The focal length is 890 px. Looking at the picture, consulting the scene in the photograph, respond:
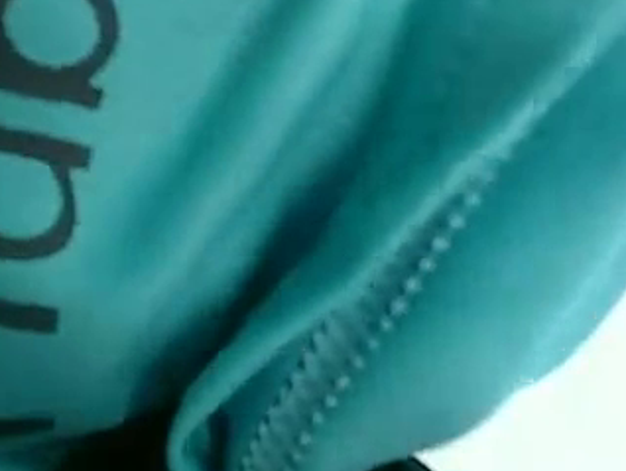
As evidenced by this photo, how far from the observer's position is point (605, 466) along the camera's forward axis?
0.440ft

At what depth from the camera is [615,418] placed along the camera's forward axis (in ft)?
0.429

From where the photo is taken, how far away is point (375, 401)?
0.338 feet

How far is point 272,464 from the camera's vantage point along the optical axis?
0.347 feet

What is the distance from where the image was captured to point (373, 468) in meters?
0.110

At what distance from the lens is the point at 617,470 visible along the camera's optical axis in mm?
134

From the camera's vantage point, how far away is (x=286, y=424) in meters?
0.104

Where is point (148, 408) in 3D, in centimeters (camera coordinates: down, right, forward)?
(2.3, -2.2, 11.8)

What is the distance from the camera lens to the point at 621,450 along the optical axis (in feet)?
0.436

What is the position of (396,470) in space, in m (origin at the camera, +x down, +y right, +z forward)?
(0.029, 0.011, 0.110)

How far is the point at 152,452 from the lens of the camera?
113mm
